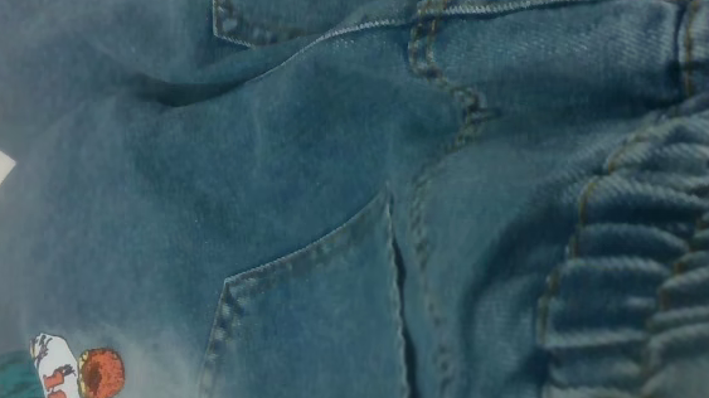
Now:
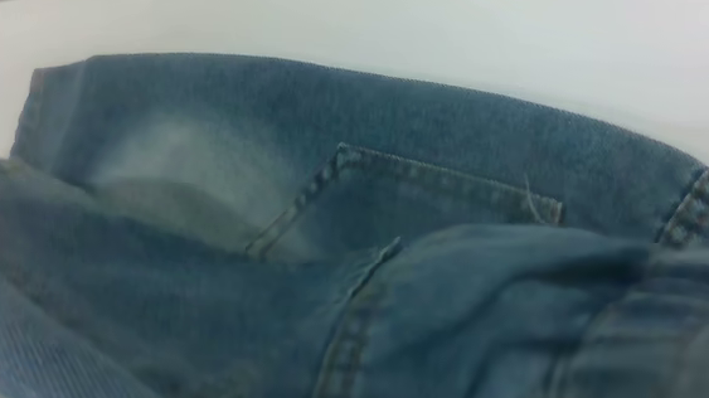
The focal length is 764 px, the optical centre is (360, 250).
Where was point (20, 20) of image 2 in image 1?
out of view
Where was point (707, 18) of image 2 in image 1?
out of view
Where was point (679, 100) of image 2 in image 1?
out of view
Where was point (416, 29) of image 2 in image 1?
out of view
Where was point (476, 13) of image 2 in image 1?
out of view
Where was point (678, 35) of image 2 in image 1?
out of view
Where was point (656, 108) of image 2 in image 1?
out of view
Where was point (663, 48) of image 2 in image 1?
out of view
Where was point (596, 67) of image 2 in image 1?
out of view
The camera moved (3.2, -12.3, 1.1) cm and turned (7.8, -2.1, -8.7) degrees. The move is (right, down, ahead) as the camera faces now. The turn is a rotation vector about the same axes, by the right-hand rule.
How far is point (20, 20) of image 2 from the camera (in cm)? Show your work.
Same point in image 1: out of view, so can't triangulate
Depth ≈ 64.3 cm
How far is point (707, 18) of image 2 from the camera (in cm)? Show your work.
Same point in image 1: out of view, so can't triangulate
Depth ≈ 28.9 cm
